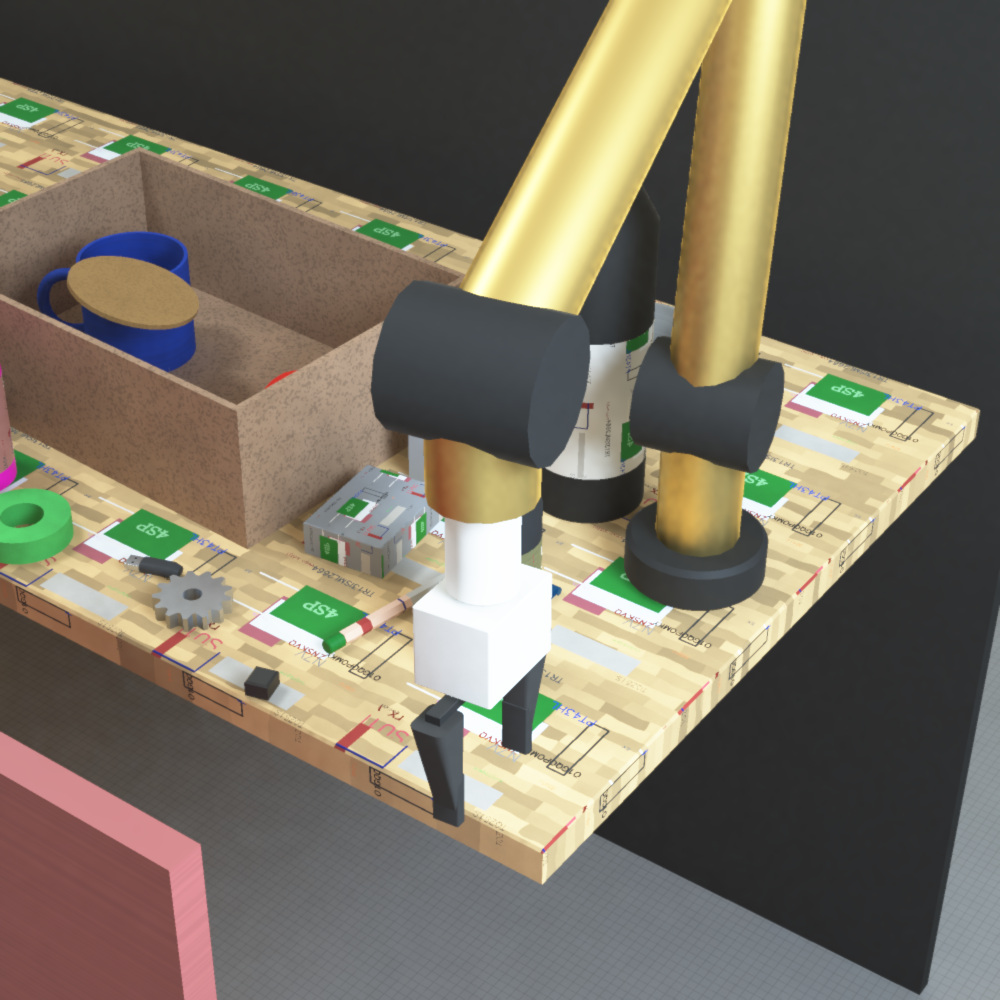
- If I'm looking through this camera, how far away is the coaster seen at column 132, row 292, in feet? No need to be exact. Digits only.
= 5
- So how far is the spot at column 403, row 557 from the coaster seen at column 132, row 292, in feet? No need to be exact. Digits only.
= 1
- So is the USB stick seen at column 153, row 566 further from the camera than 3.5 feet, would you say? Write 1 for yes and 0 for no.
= 1
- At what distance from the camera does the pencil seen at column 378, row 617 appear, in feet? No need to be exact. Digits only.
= 5
